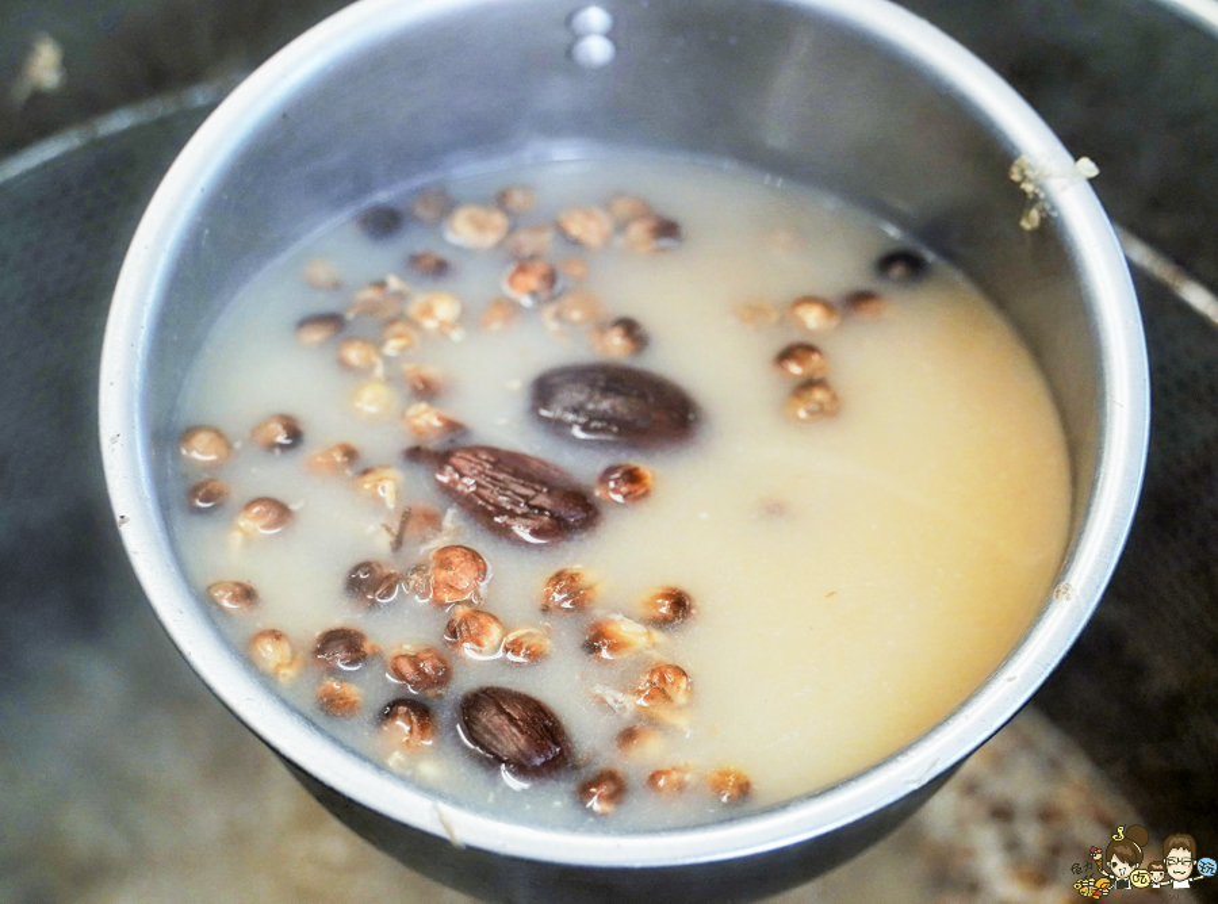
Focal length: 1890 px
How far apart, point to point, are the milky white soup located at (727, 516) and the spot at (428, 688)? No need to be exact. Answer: 0.05 m
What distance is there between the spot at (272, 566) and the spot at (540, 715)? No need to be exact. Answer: 0.05 m
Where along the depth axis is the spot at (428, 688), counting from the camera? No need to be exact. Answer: 0.26 m
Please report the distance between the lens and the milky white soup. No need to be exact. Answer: 0.28 m
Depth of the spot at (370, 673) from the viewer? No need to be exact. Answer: 0.27 m
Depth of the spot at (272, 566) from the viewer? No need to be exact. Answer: 0.28 m
